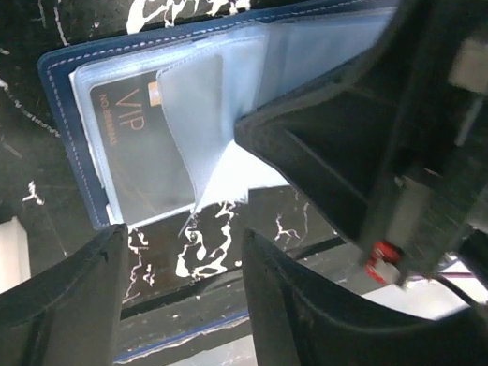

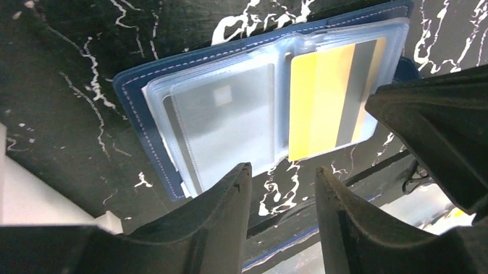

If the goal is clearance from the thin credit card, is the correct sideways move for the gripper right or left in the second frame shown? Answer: left
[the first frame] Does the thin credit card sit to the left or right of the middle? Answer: left
